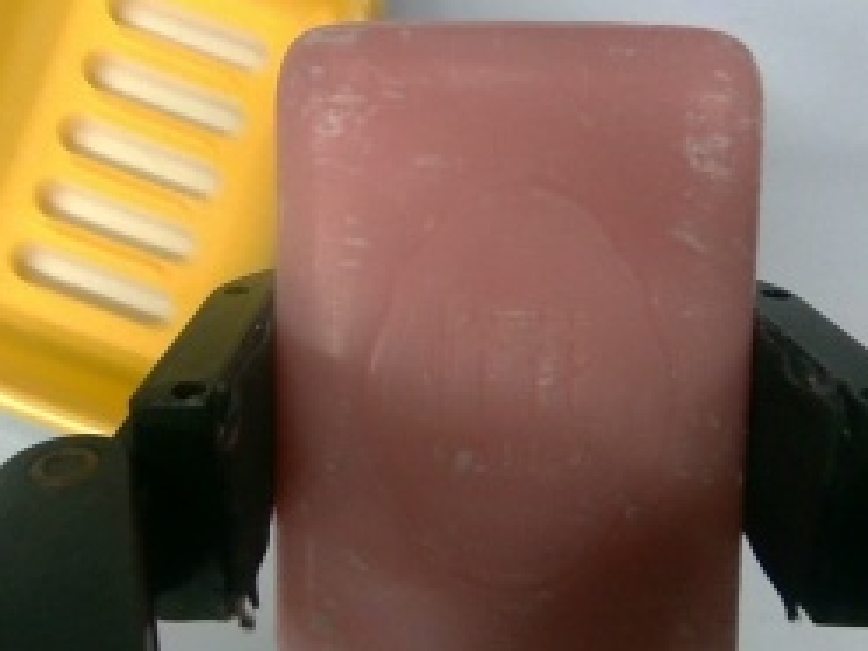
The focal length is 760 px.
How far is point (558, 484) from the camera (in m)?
0.078
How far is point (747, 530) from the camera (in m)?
0.083
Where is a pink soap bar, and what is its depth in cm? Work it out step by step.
Pixel: (519, 162)
Endpoints: (278, 367), (747, 367)
Apparent span = 747 - 278 = 469 px
Physical span ≈ 4.9 cm
Distance = focal length × physical span / apparent span = 760 × 4.9 / 469 = 7.9 cm
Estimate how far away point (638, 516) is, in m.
0.078
